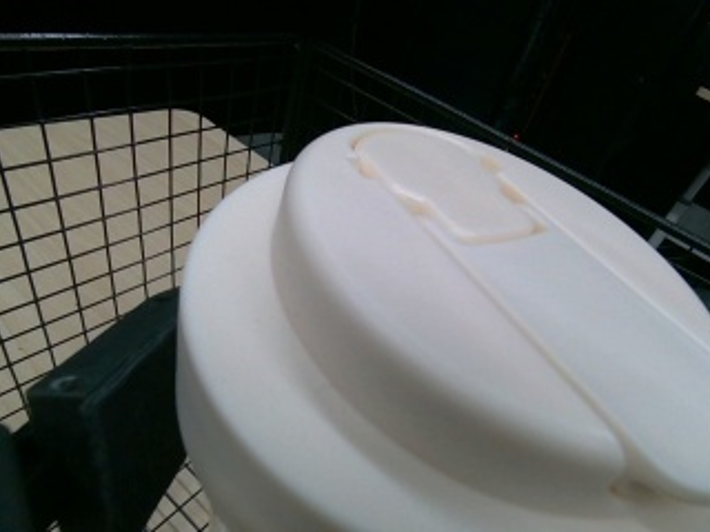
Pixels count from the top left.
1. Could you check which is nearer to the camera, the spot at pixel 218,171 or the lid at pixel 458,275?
lid at pixel 458,275
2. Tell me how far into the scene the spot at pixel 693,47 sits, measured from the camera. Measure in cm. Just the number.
123.5
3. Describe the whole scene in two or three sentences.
A white cup with a matching lid fills much of the view, seen at an angle from close above. Behind it is a black wire mesh basket, with a pale wood-look surface visible through the mesh on the left. A dark gripper part reaches in at the lower left, and the background is very dark.
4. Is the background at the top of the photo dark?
Yes, it's nearly black.
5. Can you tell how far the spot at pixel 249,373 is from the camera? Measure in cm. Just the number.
5.7
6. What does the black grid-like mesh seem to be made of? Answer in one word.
Metal
